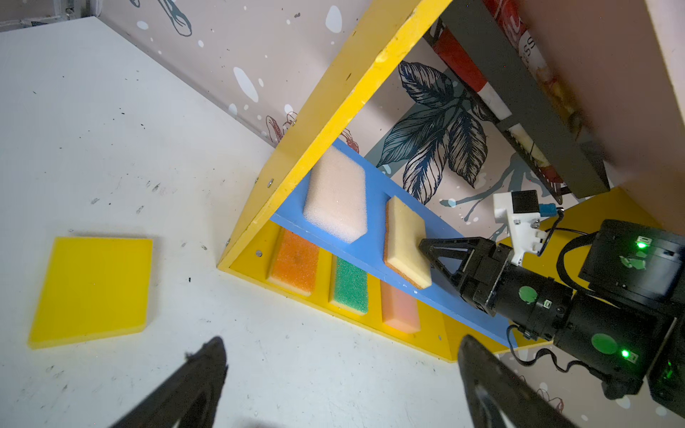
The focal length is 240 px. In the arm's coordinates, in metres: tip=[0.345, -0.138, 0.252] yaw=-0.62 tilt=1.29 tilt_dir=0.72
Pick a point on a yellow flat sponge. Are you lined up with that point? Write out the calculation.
Yellow flat sponge: pixel (93, 289)
Going straight down, the gripper lands at: (179, 409)
Gap right in the image: about -0.109 m
Gap up in the image: about 0.075 m
Image right, in the arm's axes = (cos(yaw), sin(yaw)) = (cos(-0.62), sin(-0.62)) = (0.814, -0.581)
Image up, in the arm's axes = (-sin(yaw), cos(yaw)) = (0.581, 0.814)
Move = gap right * image right + gap up * image up = -0.109 * (0.814, -0.581) + 0.075 * (0.581, 0.814) = (-0.045, 0.124) m
Target = tip + move = (0.345, -0.138) + (-0.045, 0.124) = (0.300, -0.014) m
Distance to move = sqrt((-0.045)^2 + 0.124^2) = 0.132 m
Lined up (within 0.02 m)? 0.132 >= 0.02, so no
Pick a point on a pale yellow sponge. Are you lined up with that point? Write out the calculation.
Pale yellow sponge: pixel (405, 238)
Going straight down, the gripper lands at: (179, 409)
Gap right in the image: about 0.177 m
Gap up in the image: about 0.173 m
Image right, in the arm's axes = (cos(yaw), sin(yaw)) = (cos(-0.62), sin(-0.62)) = (0.814, -0.581)
Image up, in the arm's axes = (-sin(yaw), cos(yaw)) = (0.581, 0.814)
Move = gap right * image right + gap up * image up = 0.177 * (0.814, -0.581) + 0.173 * (0.581, 0.814) = (0.245, 0.038) m
Target = tip + move = (0.345, -0.138) + (0.245, 0.038) = (0.590, -0.100) m
Distance to move = sqrt(0.245^2 + 0.038^2) = 0.248 m
Lined up (within 0.02 m)? 0.248 >= 0.02, so no
